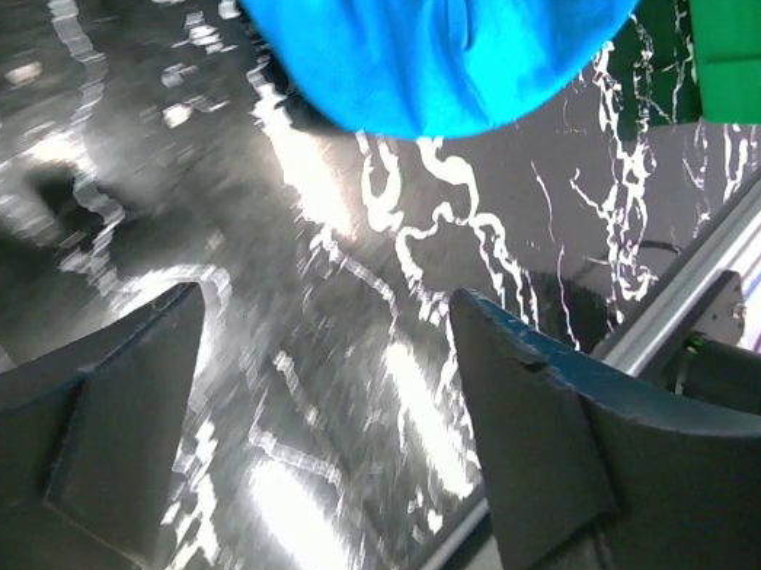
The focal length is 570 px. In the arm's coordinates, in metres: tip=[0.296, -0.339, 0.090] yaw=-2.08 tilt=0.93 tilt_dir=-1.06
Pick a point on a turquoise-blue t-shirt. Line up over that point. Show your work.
Turquoise-blue t-shirt: pixel (447, 10)
Going straight down, the gripper lands at: (209, 264)
Error right in the picture ~ 0.064 m
Error up in the picture ~ 0.090 m
Picture right, in the arm's axes = (cos(yaw), sin(yaw)) = (cos(-2.08), sin(-2.08)) = (-0.487, -0.873)
Picture up, in the arm's axes = (-sin(yaw), cos(yaw)) = (0.873, -0.487)
Move = error right * picture right + error up * picture up = 0.064 * (-0.487, -0.873) + 0.090 * (0.873, -0.487) = (0.047, -0.100) m
Goal = tip + move = (0.296, -0.339) + (0.047, -0.100) = (0.343, -0.439) m
Length of the move = sqrt(0.047**2 + (-0.100)**2) = 0.110 m
Lined up before the move (within 0.02 m)? 0.110 >= 0.02, so no
